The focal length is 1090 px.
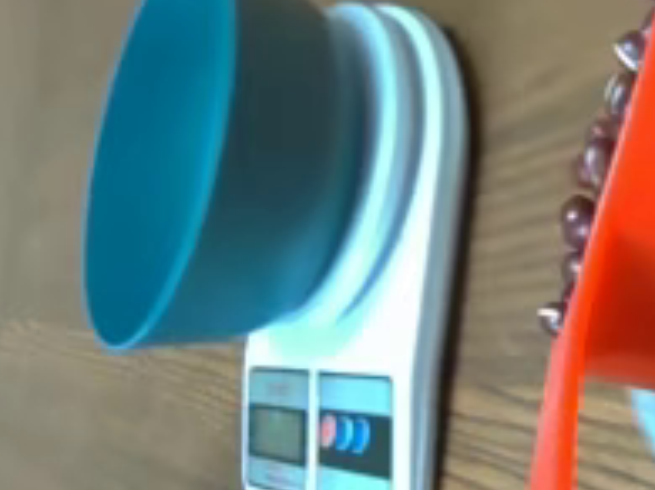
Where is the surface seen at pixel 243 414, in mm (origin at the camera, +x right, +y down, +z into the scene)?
(-41, 89, 591)

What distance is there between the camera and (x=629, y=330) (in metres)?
0.13

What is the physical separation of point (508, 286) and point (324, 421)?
0.11 m

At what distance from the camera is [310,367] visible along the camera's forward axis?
18.72 inches

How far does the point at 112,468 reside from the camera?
0.77m

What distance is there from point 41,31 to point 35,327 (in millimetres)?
334

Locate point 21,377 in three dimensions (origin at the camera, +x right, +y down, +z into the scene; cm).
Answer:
(-26.5, 11.9, 105.4)

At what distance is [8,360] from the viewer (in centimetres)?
112.7

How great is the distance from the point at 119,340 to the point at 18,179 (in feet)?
2.58

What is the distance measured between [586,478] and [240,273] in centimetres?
14.6

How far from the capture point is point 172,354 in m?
0.71

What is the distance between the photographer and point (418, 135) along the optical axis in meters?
0.42

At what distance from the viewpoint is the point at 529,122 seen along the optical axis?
0.40m

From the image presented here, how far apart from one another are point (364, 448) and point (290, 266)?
7.7 cm

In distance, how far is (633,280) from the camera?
12.4 cm

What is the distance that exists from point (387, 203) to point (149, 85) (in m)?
0.16

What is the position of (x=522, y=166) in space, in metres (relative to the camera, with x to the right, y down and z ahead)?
(0.072, -0.029, 0.401)

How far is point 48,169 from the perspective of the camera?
3.694ft
